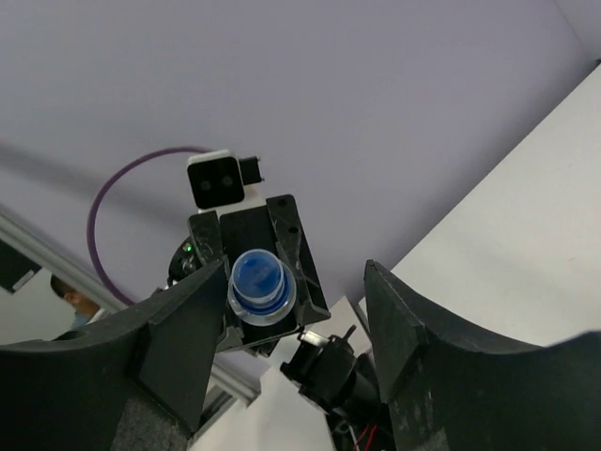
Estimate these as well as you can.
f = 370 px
what depth is pixel <1, 144> at
[inches] Reply in plain English. Around 24.7 inches.
what depth is pixel <506, 424> at
[inches] Reply in plain English. Around 1.8 inches.
what depth is pixel <395, 397> at
[inches] Reply in plain English. Around 3.6 inches.
what depth is pixel <135, 427> at
[inches] Reply in plain English. Around 2.9 inches.
what depth is pixel <419, 283> at
[inches] Reply in plain English. Around 25.6 inches.
what depth is pixel <251, 291> at
[inches] Reply in plain English. Around 5.3 inches.
From the camera, how far is pixel <169, 202>? [inches] Reply in plain English. 27.1 inches or so.
